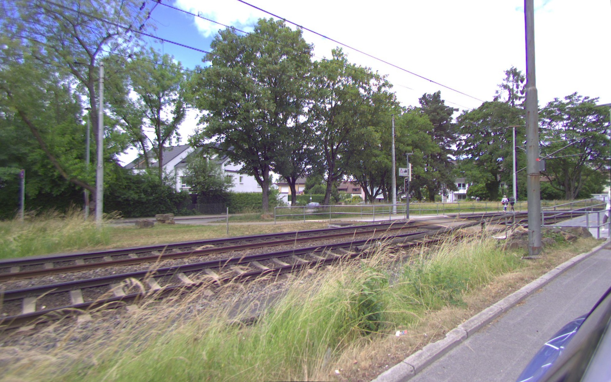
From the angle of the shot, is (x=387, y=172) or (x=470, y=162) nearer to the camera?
(x=387, y=172)

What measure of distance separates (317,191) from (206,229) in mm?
59918

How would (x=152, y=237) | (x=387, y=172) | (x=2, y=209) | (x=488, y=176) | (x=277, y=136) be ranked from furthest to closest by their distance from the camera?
(x=488, y=176) > (x=387, y=172) > (x=2, y=209) > (x=277, y=136) > (x=152, y=237)

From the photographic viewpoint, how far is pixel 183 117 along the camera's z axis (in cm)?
4096

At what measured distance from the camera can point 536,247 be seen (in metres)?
6.92

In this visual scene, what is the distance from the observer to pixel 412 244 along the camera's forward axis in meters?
10.6

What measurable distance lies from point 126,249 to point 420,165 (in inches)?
1541

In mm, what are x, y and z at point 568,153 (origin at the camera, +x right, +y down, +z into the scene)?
(34936, -4203, 41260)

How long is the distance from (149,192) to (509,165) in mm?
43756

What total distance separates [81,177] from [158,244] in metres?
6.39

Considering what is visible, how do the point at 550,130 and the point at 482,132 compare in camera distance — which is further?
the point at 482,132

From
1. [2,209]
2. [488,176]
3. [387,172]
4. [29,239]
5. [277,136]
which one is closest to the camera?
[29,239]

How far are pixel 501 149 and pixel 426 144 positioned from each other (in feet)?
42.5

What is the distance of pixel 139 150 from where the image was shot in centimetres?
3828

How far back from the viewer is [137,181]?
1161 inches

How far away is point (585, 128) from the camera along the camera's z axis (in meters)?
48.3

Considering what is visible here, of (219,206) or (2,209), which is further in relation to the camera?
(219,206)

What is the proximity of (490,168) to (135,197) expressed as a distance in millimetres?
46484

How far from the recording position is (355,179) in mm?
36404

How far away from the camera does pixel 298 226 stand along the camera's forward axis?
16.4m

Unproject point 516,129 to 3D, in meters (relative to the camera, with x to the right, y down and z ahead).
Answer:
(26.16, -6.78, 38.42)

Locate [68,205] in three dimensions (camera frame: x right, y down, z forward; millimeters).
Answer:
(-18442, 1378, 25061)

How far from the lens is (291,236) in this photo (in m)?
13.3
